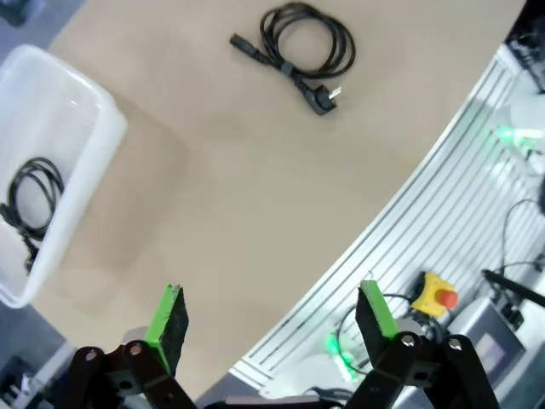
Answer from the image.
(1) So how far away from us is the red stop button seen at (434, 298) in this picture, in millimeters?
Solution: Around 567 millimeters
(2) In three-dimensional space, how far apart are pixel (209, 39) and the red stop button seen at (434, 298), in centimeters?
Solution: Around 63.3 centimeters
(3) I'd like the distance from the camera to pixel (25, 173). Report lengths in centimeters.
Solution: Around 36.9 centimeters
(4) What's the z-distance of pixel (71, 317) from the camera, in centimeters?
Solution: Around 43.9 centimeters
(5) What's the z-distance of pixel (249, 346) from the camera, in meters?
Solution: Around 0.465 meters
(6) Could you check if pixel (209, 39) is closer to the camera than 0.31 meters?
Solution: No
